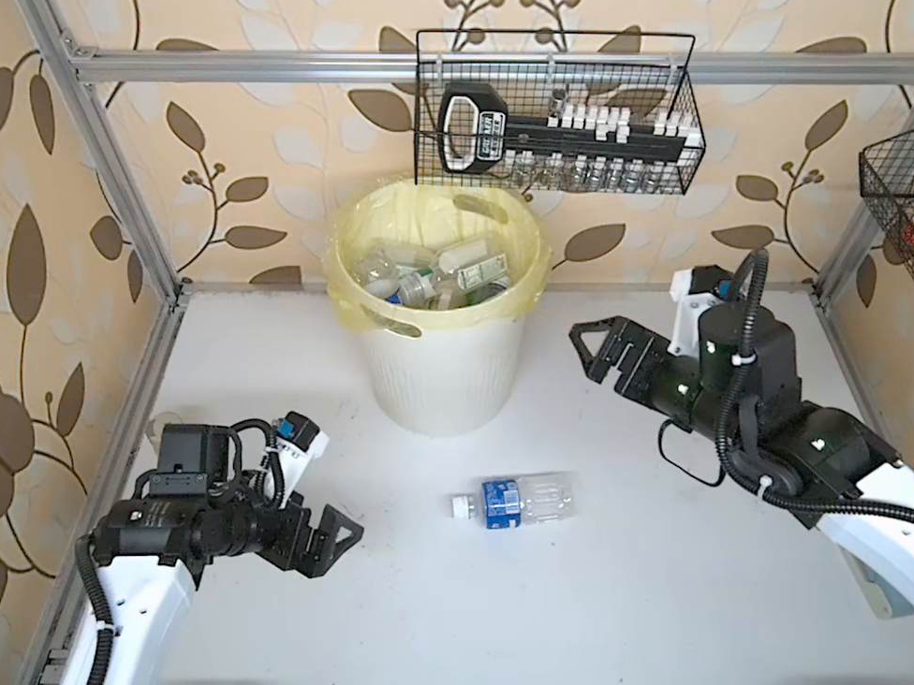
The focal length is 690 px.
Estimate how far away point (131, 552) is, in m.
0.519
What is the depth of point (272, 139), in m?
1.037
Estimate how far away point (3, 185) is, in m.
0.831
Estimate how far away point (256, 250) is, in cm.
119.5
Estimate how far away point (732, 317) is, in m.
0.546
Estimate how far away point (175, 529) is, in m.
0.532
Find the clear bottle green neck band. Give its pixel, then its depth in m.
(492, 272), 0.957 m
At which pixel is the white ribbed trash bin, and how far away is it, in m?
(445, 381), 0.919 m
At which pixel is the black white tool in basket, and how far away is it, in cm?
(478, 133), 84.8 cm
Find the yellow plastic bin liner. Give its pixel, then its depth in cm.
(434, 212), 99.4 cm
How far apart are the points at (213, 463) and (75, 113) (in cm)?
64.0
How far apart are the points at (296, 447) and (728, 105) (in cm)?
77.5
